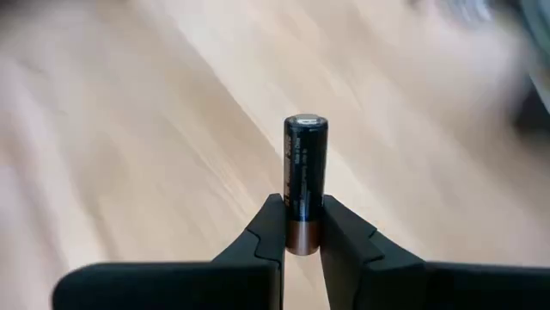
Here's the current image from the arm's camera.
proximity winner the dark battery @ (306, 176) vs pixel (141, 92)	dark battery @ (306, 176)
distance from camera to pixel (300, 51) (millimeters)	338
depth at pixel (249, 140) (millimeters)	302
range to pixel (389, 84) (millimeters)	304
